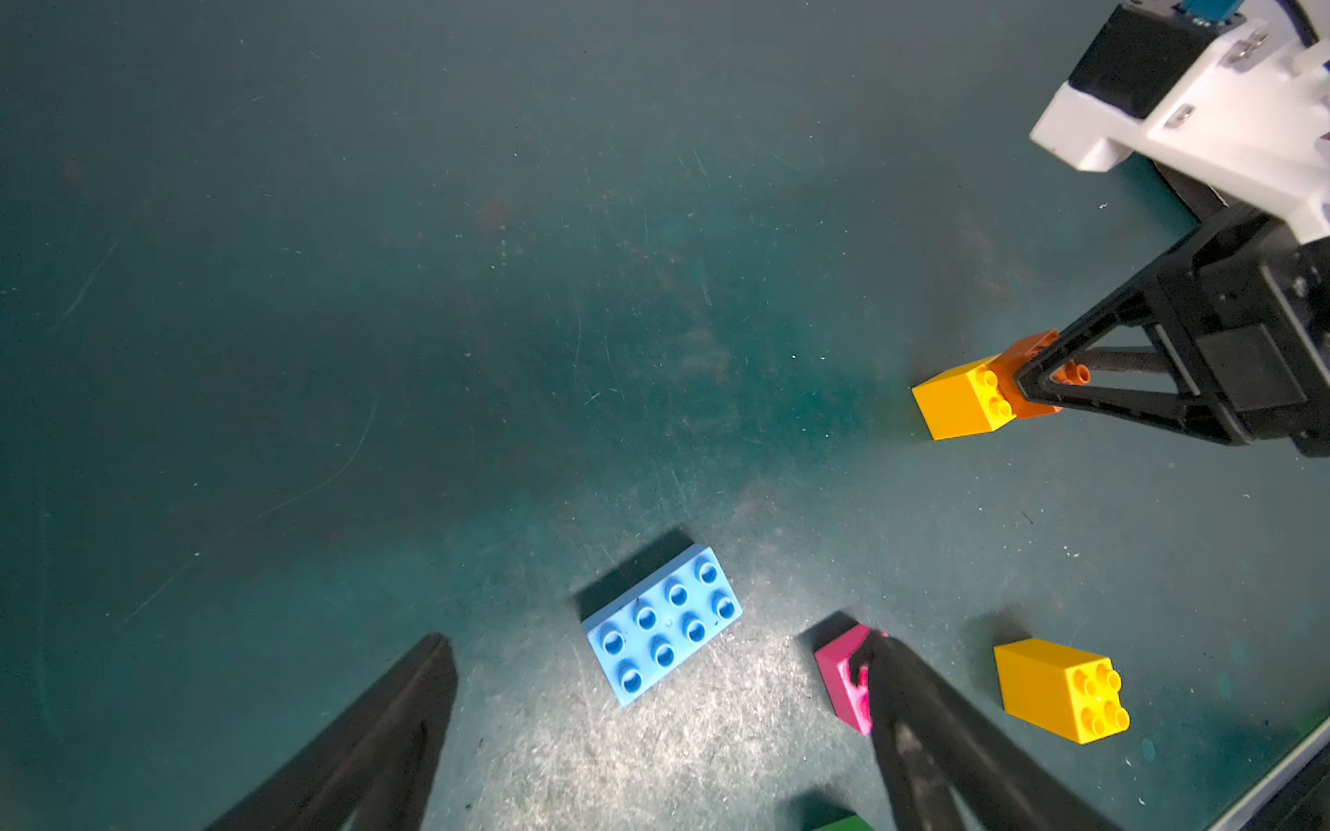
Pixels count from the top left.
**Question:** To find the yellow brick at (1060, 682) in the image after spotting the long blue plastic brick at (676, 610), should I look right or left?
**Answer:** right

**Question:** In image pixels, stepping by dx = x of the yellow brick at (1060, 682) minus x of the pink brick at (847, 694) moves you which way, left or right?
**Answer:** right

